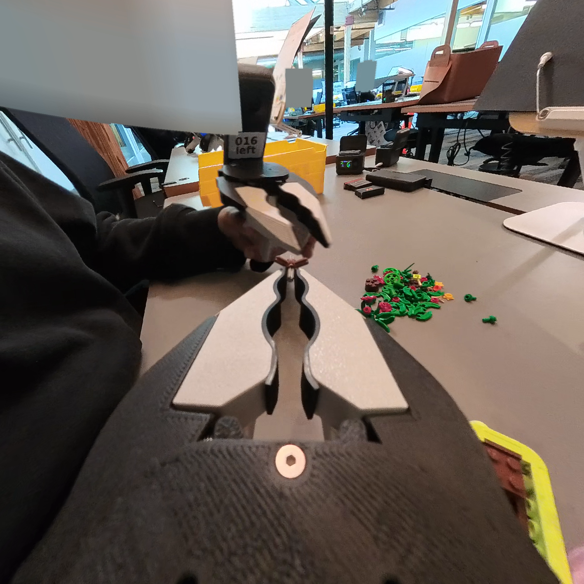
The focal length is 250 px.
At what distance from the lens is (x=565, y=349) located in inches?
8.00

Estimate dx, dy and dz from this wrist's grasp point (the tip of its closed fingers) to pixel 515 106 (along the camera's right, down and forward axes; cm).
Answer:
(30.4, -23.7, 18.0)

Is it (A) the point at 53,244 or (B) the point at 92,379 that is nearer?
(B) the point at 92,379

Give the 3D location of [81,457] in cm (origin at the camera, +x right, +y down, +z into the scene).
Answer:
(-13.2, 10.3, 15.3)

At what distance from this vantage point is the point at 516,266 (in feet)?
0.973

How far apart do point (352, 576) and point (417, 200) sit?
0.567m

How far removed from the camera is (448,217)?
0.421 meters

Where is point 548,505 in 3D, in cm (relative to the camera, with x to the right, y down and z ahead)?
(10.8, 9.0, 10.3)

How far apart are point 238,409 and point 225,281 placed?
292 mm

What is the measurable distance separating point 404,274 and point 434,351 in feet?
0.367

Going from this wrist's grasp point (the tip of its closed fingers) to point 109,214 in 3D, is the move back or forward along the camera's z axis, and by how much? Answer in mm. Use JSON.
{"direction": "forward", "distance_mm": 235}

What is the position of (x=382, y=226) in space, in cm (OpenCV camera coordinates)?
(15.7, -11.4, 42.4)

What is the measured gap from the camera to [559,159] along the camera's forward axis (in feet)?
8.689

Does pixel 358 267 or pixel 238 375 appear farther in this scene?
pixel 358 267

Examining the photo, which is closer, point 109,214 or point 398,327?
point 398,327

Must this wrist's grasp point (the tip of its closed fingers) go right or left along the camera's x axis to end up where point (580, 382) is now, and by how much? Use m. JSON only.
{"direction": "right", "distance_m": 0.213}

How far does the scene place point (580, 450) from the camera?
0.150 meters

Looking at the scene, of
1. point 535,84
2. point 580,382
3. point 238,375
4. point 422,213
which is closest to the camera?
point 238,375

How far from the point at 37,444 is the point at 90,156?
55.86 inches

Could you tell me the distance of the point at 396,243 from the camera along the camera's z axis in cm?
37.1

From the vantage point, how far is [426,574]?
0.037 meters

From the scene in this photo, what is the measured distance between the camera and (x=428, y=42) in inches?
187.24

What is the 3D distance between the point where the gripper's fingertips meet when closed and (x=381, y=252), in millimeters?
244

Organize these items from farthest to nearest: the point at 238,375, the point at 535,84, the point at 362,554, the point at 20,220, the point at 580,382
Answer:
the point at 535,84 → the point at 20,220 → the point at 580,382 → the point at 238,375 → the point at 362,554

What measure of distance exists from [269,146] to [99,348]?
0.657 metres

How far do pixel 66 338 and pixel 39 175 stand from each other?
22.6 centimetres

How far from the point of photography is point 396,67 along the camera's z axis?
16.195ft
